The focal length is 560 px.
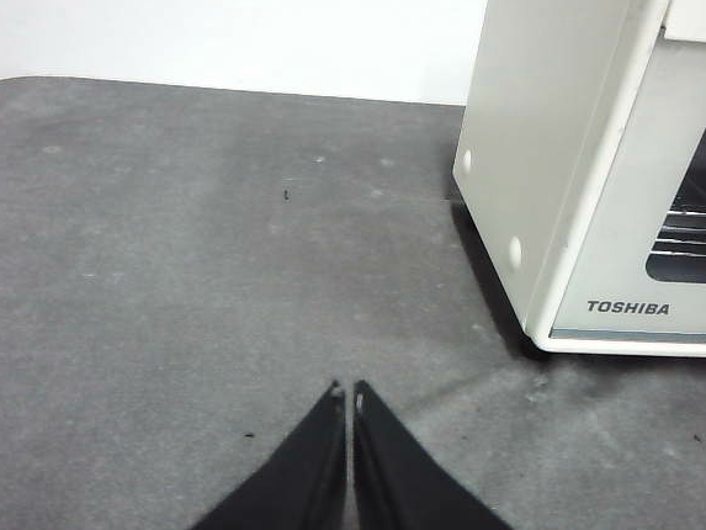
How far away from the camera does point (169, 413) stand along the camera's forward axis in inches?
10.20

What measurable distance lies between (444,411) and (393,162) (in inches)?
12.08

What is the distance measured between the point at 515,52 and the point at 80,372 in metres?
0.286

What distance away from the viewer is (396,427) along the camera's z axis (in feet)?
0.319

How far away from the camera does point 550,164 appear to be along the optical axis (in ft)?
0.866

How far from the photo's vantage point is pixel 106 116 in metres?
0.564

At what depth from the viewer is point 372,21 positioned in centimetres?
63.6

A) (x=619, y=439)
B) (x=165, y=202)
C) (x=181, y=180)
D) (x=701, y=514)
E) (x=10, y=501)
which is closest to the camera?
(x=10, y=501)

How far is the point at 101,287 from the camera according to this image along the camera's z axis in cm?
33.2

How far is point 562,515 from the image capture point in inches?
9.15

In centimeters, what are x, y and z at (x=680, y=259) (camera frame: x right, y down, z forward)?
(14.9, -0.3, 25.6)

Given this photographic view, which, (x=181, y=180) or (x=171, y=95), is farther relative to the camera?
(x=171, y=95)

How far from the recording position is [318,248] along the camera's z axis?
1.281ft

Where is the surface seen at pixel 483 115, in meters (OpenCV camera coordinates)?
(0.086, -0.099, 0.371)

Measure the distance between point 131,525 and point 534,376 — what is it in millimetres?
204

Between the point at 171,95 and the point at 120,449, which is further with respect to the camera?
the point at 171,95

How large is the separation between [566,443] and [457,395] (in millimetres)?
54

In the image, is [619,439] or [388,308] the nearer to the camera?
[619,439]

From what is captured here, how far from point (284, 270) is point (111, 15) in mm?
440

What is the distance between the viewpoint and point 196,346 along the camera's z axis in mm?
297

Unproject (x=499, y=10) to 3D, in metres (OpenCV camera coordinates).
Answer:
(0.090, -0.156, 0.345)

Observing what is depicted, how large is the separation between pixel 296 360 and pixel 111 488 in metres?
0.104

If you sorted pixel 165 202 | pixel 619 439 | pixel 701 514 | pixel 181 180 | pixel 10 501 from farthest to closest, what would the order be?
pixel 181 180 > pixel 165 202 > pixel 619 439 > pixel 701 514 > pixel 10 501
